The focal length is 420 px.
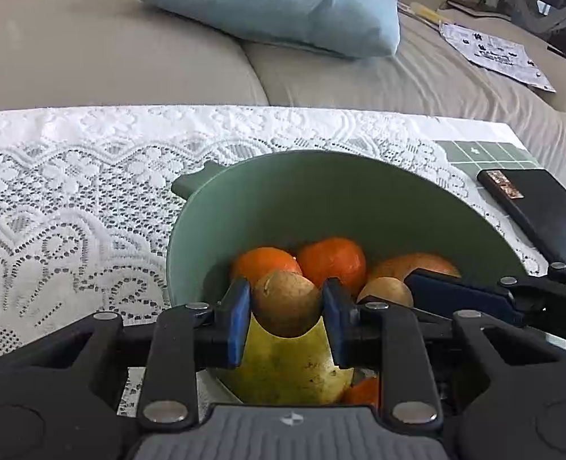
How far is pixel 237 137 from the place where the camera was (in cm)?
41.1

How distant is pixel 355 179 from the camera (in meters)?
0.270

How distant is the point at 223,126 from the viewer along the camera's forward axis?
420 mm

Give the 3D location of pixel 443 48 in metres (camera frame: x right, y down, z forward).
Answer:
(0.348, -0.387, 0.810)

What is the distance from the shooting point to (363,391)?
0.591 feet

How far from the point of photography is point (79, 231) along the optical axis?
0.915 ft

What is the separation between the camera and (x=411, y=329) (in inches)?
3.78

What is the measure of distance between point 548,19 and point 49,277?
1.664m

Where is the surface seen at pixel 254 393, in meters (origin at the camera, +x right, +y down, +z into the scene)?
(-0.012, 0.071, 0.174)

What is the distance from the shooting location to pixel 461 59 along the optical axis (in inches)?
31.20

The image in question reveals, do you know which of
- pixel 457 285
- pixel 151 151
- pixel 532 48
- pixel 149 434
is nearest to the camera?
pixel 149 434

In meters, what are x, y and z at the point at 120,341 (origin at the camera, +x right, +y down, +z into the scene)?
(-0.038, 0.026, 0.092)

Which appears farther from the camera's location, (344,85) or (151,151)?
(344,85)

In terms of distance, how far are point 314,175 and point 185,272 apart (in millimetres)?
110

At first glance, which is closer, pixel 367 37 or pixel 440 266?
pixel 440 266

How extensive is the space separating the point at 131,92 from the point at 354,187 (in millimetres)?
315

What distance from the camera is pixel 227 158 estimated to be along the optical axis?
14.95 inches

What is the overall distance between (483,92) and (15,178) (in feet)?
2.492

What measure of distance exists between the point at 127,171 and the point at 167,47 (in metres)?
0.294

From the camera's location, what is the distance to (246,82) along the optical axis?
1.828 feet

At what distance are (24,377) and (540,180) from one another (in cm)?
55.1

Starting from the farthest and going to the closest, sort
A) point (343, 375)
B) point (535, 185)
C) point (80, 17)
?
point (80, 17) → point (535, 185) → point (343, 375)

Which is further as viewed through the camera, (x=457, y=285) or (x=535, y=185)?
(x=535, y=185)
